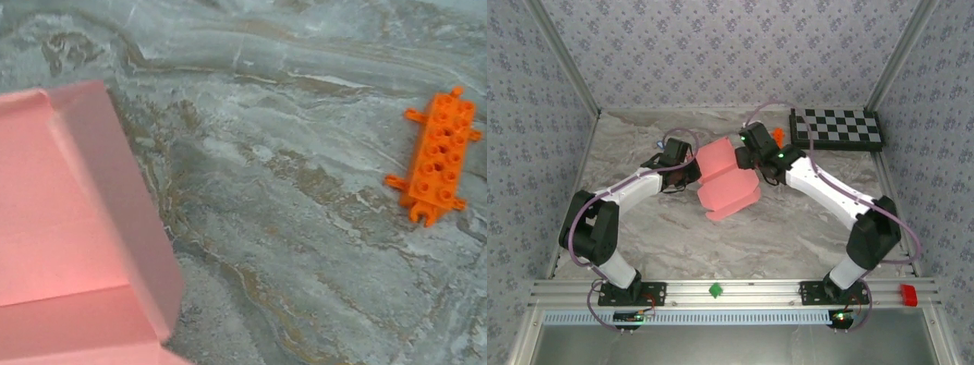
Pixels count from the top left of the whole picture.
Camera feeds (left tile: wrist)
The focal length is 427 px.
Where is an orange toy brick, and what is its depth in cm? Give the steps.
Location: (437, 157)
Edge pixels: (418, 221), (448, 92)
Size in pixels = √((448 − 418)² + (221 − 92)²) = 132 px
Actual size ≈ 10.5 cm
Distance = focal length × actual size / size in pixels = 427 × 10.5 / 132 = 34.0 cm
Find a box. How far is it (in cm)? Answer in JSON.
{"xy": [1, 206], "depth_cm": 20.0}
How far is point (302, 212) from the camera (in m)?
0.321
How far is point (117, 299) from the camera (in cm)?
21.4
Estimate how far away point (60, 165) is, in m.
0.187
